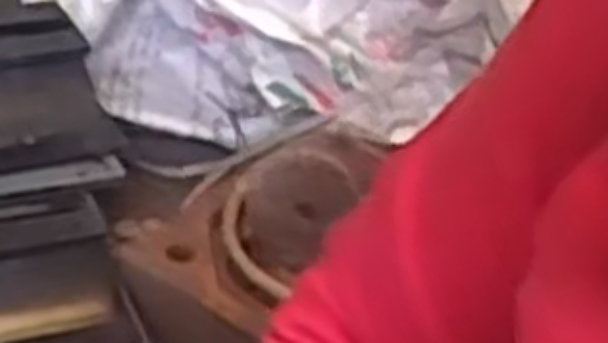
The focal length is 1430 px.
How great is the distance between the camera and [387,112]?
1.199 meters

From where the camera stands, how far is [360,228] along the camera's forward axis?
0.409 meters

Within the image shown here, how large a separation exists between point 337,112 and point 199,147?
0.215 metres

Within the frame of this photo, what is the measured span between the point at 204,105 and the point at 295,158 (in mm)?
264

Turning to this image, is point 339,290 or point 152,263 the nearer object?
point 339,290

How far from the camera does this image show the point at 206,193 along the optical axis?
48.40 inches

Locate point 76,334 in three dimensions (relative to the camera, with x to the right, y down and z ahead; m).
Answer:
(-0.170, 0.121, 1.070)

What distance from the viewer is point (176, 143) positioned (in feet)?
4.437

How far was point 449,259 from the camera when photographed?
0.346m

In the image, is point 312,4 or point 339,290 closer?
point 339,290

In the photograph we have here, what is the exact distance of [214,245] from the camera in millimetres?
1208

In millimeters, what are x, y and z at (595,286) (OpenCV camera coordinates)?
(49, 19, 242)

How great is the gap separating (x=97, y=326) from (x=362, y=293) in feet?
2.282

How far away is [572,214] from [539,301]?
0.020m

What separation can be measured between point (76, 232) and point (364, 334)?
0.739 metres

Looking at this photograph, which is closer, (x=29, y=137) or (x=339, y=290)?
(x=339, y=290)

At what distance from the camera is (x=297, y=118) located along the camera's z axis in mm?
1235

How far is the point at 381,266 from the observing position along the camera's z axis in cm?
39.3

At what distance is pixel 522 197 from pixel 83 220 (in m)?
0.837

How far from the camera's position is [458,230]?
0.341 meters

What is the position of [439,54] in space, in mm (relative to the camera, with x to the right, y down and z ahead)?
(113, -97, 1182)
